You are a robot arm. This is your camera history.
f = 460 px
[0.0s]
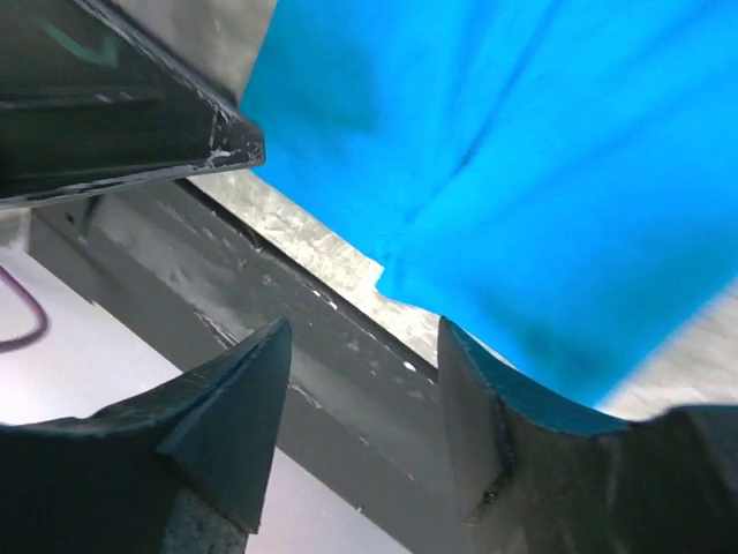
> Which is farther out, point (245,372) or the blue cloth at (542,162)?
the blue cloth at (542,162)
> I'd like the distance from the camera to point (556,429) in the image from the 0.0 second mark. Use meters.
0.062 m
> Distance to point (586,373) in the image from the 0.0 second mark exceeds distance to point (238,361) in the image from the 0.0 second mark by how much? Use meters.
0.098 m
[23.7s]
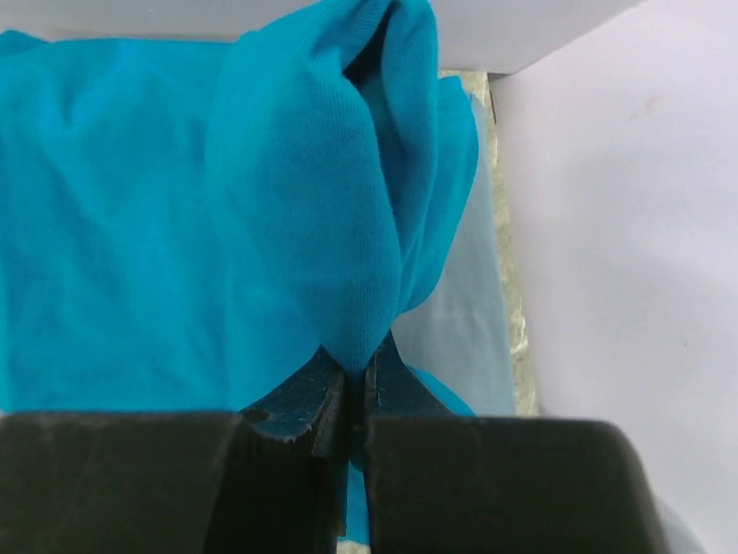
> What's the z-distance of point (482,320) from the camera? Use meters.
0.301 m
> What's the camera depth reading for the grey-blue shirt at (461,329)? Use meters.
0.293 m
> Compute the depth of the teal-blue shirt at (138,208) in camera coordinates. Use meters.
0.225 m
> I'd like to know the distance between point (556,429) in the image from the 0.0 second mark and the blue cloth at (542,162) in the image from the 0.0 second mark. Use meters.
0.143 m
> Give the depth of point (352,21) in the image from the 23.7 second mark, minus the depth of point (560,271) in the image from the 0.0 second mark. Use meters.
-0.085 m
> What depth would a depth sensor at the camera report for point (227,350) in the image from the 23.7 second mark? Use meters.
0.223 m
